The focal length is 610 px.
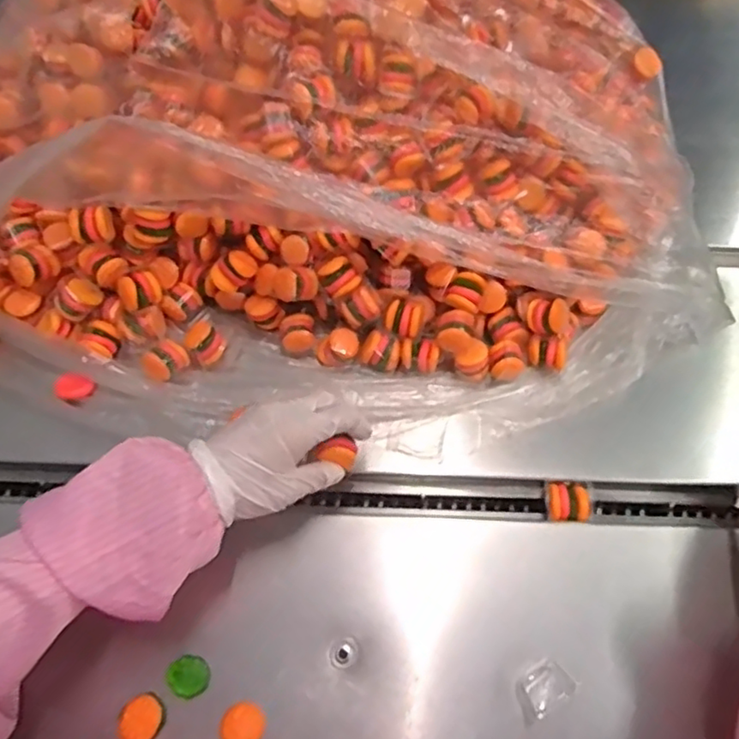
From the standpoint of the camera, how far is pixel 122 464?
38.6 centimetres

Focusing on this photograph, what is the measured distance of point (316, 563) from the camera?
47.5cm

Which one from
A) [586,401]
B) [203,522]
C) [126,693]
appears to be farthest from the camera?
[586,401]

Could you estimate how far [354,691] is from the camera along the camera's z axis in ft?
1.44

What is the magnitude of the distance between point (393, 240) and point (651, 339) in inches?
9.60

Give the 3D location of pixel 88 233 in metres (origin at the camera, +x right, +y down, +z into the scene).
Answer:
(-0.229, -0.114, 0.514)

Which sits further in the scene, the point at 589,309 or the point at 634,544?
the point at 589,309

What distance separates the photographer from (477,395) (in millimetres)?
526

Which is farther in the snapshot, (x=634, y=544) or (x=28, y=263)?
(x=28, y=263)

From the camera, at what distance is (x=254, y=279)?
54.5 cm

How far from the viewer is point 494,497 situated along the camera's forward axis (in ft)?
1.72

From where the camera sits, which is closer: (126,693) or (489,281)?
(126,693)

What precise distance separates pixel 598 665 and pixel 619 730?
0.135 ft

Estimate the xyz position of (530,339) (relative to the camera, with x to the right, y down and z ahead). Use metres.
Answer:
(0.145, -0.028, 0.528)

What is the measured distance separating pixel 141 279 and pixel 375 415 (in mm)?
234

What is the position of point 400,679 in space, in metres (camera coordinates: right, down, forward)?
(0.024, 0.217, 0.442)

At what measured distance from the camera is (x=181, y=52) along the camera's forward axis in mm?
511

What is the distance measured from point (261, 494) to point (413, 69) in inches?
14.62

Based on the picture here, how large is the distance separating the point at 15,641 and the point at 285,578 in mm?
172

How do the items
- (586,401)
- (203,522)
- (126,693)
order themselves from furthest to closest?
(586,401) → (126,693) → (203,522)

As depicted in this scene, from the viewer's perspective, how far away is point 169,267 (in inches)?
21.82

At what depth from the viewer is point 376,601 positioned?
1.515 ft

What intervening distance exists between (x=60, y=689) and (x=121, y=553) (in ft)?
0.56
